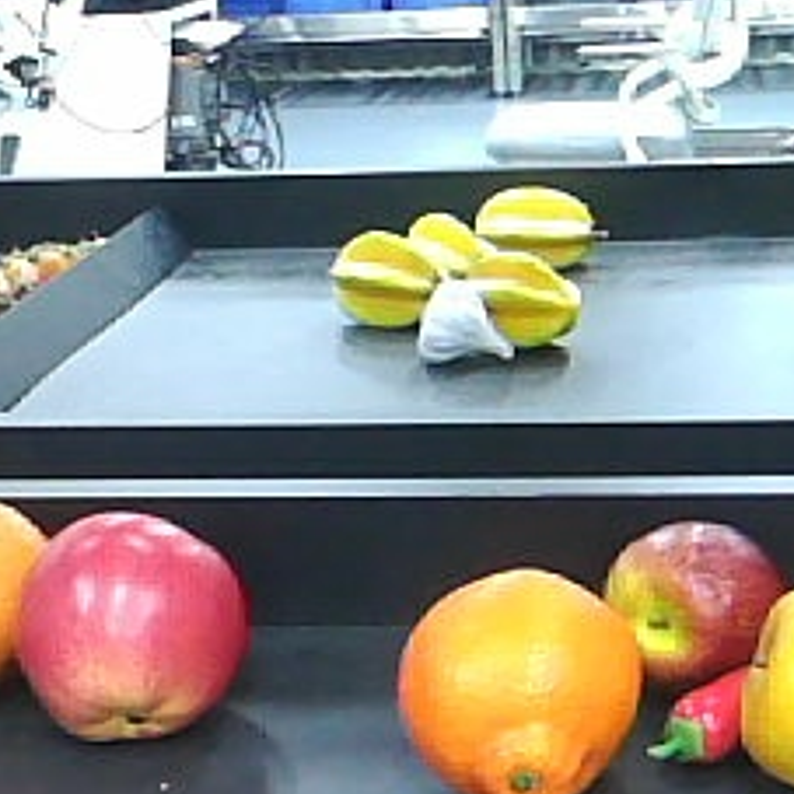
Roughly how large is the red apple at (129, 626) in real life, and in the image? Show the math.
Physical span: about 9.3 cm
Endpoints: (19, 626), (246, 626)
Span in the image = 246 - 19 = 227 px
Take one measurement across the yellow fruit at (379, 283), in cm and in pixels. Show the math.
Physical span: about 7.1 cm
Endpoints: (360, 319), (404, 239)
Span in the image = sqrt((404 - 360)^2 + (319 - 239)^2) = 91 px
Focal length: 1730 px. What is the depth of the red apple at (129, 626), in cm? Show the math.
Distance from the camera = focal length * physical span / span in the image = 1730 * 9.3 / 227 = 70.9 cm
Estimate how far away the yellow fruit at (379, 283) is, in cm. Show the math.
Distance from the camera = focal length * physical span / span in the image = 1730 * 7.1 / 91 = 135.0 cm
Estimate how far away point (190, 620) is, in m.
0.727
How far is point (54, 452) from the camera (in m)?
0.943
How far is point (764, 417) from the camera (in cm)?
91.3
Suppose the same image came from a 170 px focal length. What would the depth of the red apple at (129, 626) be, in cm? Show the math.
Distance from the camera = focal length * physical span / span in the image = 170 * 9.3 / 227 = 7.0 cm
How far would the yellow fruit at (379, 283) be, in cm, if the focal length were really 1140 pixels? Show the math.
Distance from the camera = focal length * physical span / span in the image = 1140 * 7.1 / 91 = 88.9 cm
